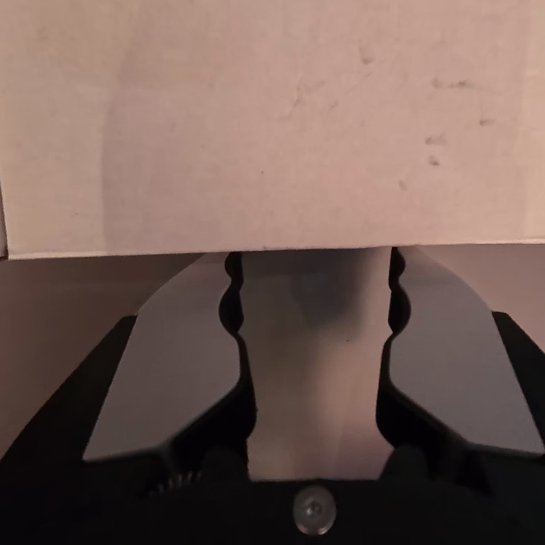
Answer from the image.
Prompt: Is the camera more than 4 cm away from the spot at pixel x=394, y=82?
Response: yep

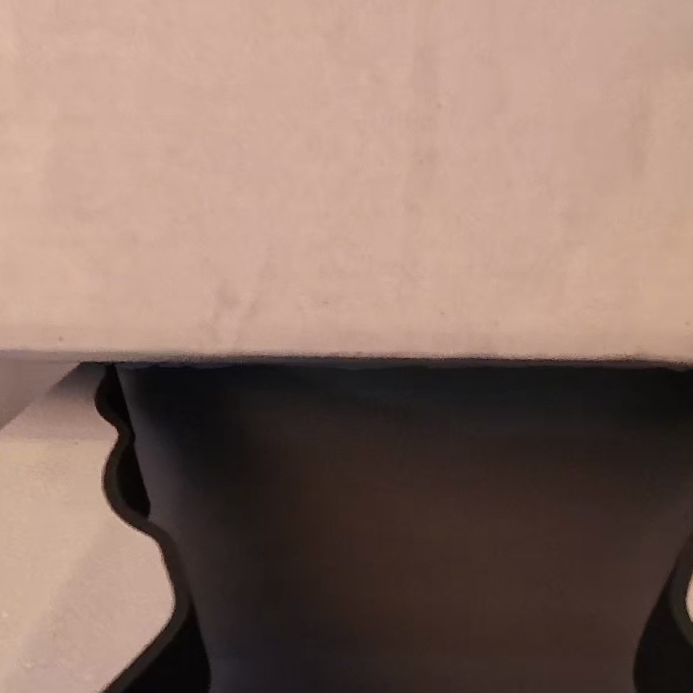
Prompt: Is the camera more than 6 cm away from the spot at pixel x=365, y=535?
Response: yep

